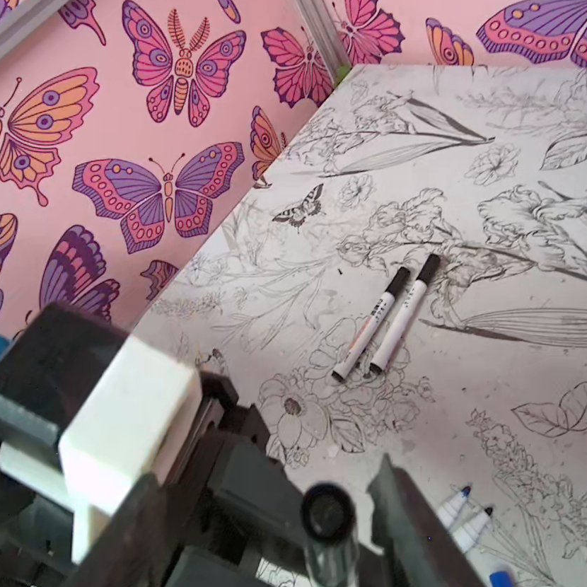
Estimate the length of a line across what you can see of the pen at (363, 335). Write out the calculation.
True span ≈ 13.5 cm
Opposite edges: (336, 379), (406, 269)
Span in the image = √((406 - 336)² + (379 - 269)²) = 130 px
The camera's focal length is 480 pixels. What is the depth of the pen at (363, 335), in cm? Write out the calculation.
Depth = focal length · true span / span in the image = 480 · 13.5 / 130 = 49.8 cm
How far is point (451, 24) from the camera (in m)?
0.70
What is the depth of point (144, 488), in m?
0.09
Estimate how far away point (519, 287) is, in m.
0.45
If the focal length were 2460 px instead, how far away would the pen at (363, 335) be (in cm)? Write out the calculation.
Depth = focal length · true span / span in the image = 2460 · 13.5 / 130 = 255.5 cm
